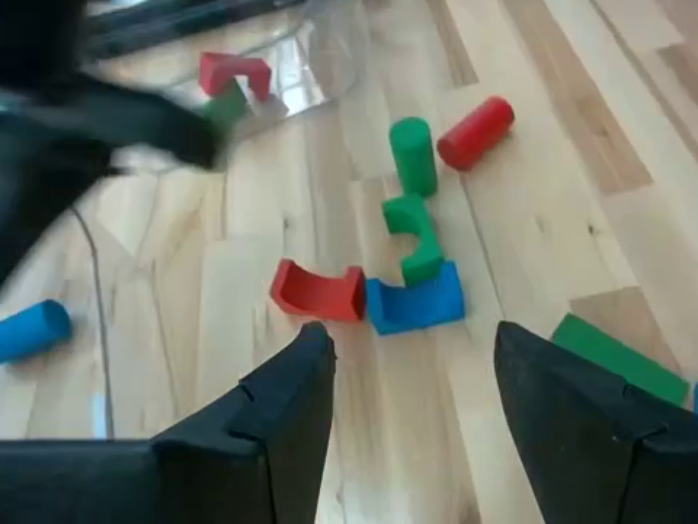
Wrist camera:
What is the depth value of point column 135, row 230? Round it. 43 cm
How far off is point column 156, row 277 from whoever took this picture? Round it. 40 cm
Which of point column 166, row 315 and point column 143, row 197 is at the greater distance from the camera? point column 143, row 197
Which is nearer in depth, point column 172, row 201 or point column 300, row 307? point column 300, row 307
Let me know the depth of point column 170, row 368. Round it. 35 cm
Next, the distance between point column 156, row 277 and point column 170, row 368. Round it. 9 cm
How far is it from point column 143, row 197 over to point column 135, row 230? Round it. 4 cm
